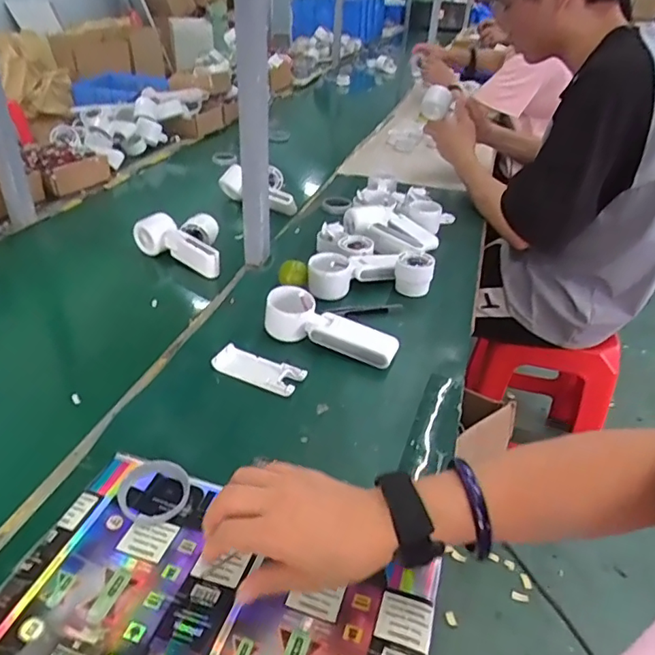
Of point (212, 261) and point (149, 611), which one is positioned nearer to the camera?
point (149, 611)

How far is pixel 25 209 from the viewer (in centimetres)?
91.4

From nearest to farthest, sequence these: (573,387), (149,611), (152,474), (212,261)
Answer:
(149,611), (152,474), (212,261), (573,387)

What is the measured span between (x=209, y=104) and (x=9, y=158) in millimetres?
862

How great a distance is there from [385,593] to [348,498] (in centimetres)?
8.8

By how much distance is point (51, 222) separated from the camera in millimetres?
972

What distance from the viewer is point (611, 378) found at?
1214mm

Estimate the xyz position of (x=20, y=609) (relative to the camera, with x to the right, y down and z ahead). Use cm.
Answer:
(-22.3, 20.4, 39.2)

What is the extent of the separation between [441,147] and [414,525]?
41.96 inches

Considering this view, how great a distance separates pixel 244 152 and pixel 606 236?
0.657 m

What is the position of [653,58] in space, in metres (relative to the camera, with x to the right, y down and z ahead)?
(0.517, -0.425, 0.855)

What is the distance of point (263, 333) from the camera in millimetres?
686

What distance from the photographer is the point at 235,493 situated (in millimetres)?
394

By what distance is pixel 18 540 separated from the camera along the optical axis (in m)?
0.449

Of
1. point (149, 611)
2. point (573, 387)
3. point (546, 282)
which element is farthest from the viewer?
point (573, 387)

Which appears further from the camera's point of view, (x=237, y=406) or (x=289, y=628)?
(x=237, y=406)

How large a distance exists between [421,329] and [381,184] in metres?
0.474

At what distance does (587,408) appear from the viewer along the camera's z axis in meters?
1.295

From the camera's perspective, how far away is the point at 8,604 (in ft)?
1.291

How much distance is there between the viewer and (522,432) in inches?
58.93

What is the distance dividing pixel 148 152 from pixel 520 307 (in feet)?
3.140

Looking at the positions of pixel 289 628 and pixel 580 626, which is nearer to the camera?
pixel 289 628

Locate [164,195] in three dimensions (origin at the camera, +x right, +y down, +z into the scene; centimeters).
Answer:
(-47.2, -38.3, 156.3)
